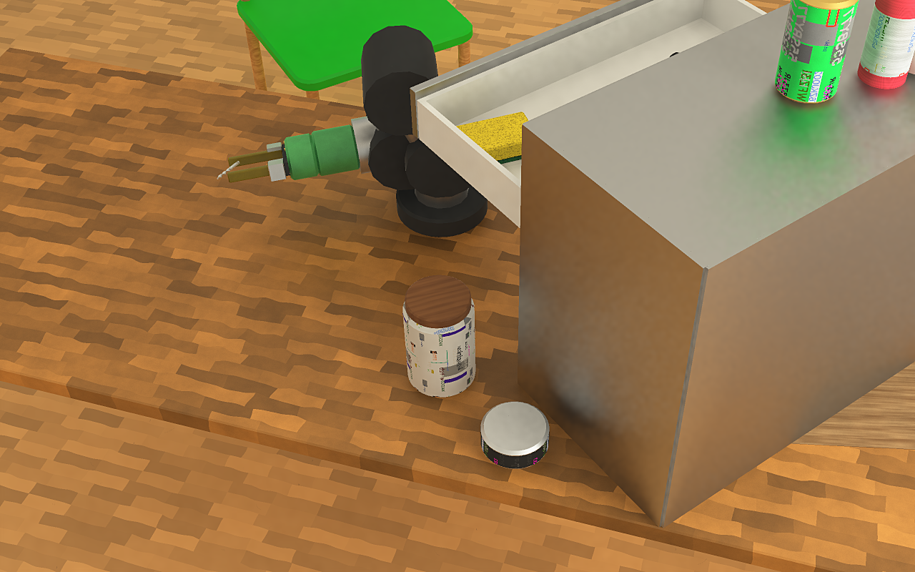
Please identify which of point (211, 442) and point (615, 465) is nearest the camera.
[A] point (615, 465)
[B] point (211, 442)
A
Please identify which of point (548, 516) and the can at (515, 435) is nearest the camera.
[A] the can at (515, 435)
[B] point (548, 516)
A
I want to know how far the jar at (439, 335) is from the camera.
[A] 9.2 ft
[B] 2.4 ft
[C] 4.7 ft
C
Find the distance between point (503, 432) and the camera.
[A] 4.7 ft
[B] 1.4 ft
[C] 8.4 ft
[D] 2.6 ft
A
